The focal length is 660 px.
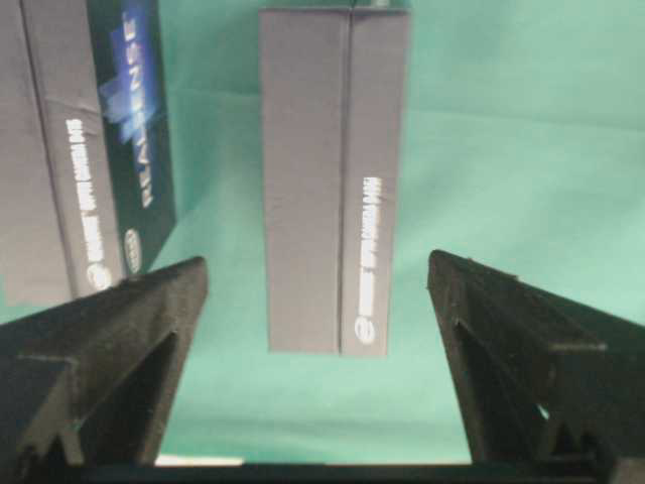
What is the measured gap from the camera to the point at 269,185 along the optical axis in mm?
250

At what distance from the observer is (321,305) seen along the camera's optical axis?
0.274 meters

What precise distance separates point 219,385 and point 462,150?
206 millimetres

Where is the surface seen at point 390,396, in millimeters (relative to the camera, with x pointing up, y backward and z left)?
(-90, -402, -44)

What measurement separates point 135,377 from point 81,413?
30 millimetres

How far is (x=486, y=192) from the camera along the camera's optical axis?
0.339 meters

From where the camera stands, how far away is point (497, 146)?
32.8 cm

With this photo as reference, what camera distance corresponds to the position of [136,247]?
29.1 centimetres

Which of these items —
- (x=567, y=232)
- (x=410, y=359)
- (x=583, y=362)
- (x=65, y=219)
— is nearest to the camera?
(x=583, y=362)

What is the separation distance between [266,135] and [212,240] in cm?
13.3

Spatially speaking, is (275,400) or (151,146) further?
(275,400)

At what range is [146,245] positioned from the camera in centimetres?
30.5

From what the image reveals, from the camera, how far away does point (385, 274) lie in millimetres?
264

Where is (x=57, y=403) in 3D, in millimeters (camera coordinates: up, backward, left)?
(-21, -91, 36)

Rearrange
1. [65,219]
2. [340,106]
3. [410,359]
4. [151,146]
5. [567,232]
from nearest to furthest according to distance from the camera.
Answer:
[340,106], [65,219], [151,146], [567,232], [410,359]

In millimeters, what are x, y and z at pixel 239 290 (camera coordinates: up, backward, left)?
(-23, -376, 46)

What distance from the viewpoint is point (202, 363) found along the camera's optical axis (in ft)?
1.318

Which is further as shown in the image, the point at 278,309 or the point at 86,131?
the point at 278,309

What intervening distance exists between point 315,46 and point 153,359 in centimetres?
13.3

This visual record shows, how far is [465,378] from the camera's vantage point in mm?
134

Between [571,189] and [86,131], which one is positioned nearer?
[86,131]

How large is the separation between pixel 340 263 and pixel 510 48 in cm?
13.5

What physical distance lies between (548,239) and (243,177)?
0.542 feet
